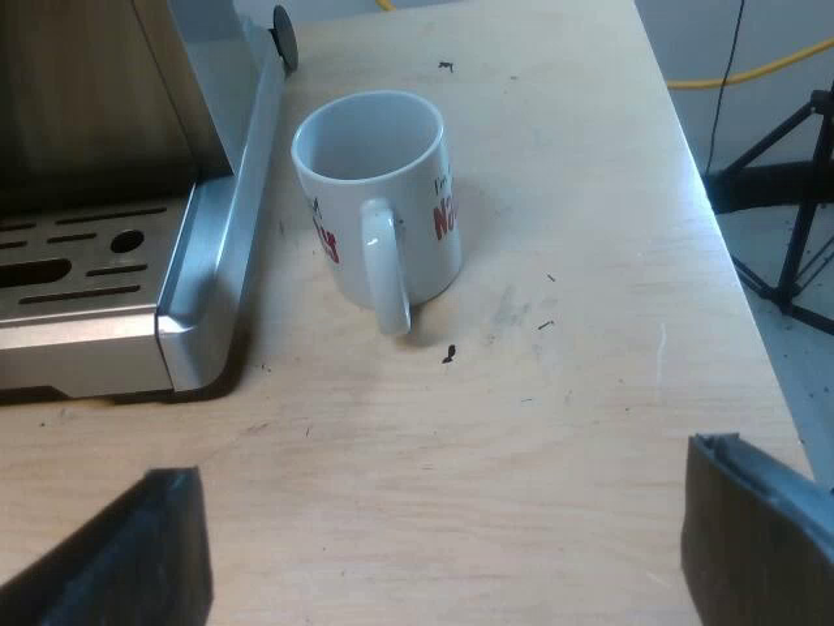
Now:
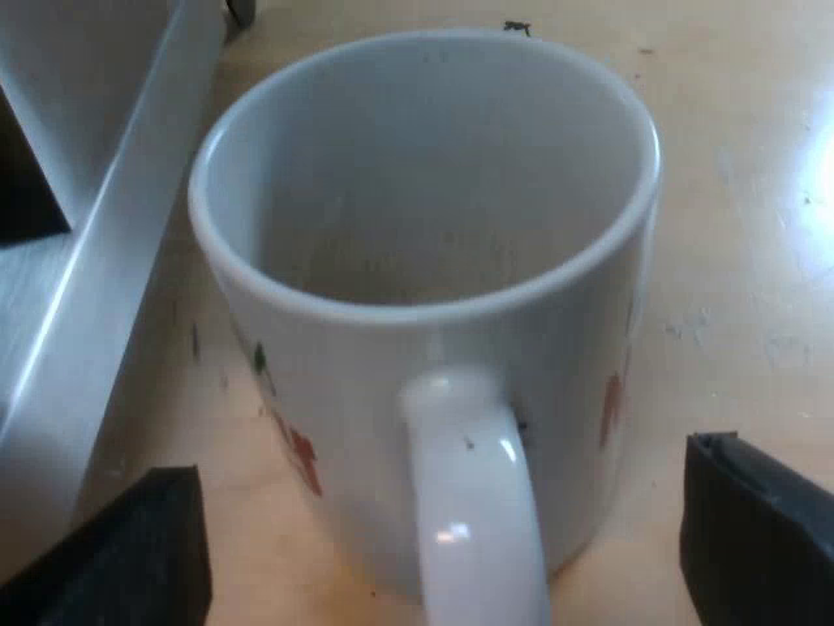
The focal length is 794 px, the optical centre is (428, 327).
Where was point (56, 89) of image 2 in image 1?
[227, 114]
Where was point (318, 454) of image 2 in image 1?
[336, 240]
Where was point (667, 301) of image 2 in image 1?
[497, 201]
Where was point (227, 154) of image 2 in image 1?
[302, 137]
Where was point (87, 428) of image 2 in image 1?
[247, 250]
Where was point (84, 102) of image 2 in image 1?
[235, 119]
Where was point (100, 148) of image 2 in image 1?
[241, 139]
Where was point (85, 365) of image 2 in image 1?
[244, 226]
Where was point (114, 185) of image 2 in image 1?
[247, 155]
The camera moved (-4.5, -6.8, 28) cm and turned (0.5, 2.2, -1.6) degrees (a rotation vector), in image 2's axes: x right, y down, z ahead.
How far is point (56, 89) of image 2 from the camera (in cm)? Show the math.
In image 1: (227, 114)
Lens distortion: small
With the camera's turn undone = (227, 114) rotated by (-0.5, -2.2, 1.6) degrees = (201, 113)
Disparity in x = 201 - 56 = 145 px
Pixels from centre = 201 - 428 = -227 px
Depth = (focal length * move right - pixels from centre * move ahead) / disparity = (794 * (-4.5) - (-227) * 28) / 145 = (-3573 - (-6356)) / 145 = 2783 / 145 = 19.2 cm
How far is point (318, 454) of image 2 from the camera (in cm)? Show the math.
In image 1: (336, 240)
Lens distortion: small
With the camera's turn undone = (336, 240) rotated by (-0.5, -2.2, 1.6) degrees = (307, 244)
Disparity in y = 244 - 454 = -210 px
Pixels from centre = 244 - 327 = -83 px
Depth = (focal length * move down - pixels from centre * move ahead) / disparity = (794 * (-6.8) - (-83) * 28) / (-210) = (-5399.2 - (-2324)) / (-210) = -3075.2 / (-210) = 14.6 cm
